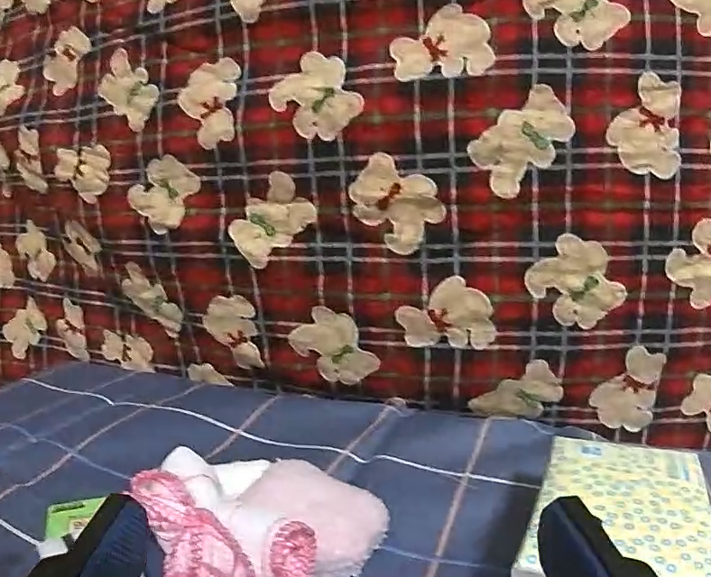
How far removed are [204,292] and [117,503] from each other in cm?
40.5

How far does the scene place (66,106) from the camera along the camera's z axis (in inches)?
19.48

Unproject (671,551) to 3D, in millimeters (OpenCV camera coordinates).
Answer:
(133, 105, 184)

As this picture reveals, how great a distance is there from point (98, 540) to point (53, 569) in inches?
0.45

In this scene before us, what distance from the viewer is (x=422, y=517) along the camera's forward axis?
0.31 metres

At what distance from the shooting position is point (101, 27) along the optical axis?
465 millimetres

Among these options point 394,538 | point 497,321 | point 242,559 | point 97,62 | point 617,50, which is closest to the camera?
point 242,559

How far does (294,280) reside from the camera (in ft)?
1.49

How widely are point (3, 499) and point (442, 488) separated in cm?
29.3

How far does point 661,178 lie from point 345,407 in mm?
313

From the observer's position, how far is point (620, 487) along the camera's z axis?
0.24 m

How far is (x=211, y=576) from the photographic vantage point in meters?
0.20

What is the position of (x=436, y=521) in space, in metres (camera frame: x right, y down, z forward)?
(0.048, 0.136, 0.304)

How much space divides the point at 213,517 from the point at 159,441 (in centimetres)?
18.7

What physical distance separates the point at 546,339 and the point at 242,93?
0.31 m

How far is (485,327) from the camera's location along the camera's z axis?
0.42 metres

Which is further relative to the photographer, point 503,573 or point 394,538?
point 394,538

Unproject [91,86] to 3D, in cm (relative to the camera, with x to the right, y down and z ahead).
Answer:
(-25.7, -20.7, 48.0)

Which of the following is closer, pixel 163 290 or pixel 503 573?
pixel 503 573

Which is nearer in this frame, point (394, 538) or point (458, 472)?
point (394, 538)

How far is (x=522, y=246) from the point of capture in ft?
1.31

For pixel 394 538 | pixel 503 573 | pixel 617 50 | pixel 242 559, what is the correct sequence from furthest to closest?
pixel 617 50, pixel 394 538, pixel 503 573, pixel 242 559

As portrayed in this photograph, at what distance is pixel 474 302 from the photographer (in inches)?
16.43
